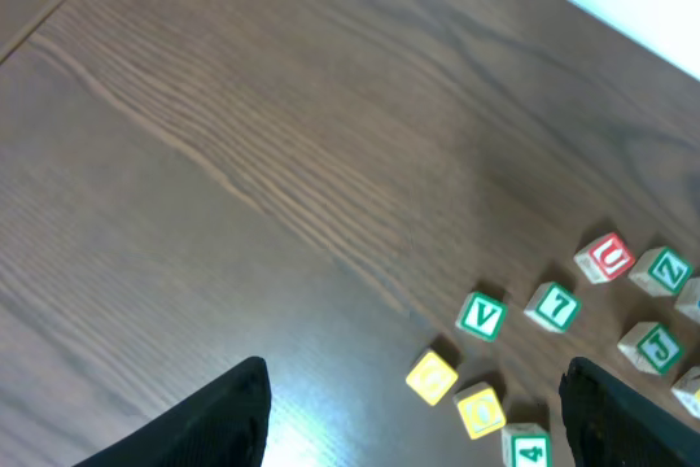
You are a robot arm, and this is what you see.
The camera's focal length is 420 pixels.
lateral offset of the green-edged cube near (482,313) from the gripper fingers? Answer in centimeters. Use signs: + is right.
+5.6
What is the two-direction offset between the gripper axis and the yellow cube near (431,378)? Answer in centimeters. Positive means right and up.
(+1.5, -17.1)
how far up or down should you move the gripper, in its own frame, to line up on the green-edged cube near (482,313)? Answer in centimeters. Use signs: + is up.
-13.2
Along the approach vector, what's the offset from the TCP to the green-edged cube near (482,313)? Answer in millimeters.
203
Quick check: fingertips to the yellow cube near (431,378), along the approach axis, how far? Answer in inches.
6.8
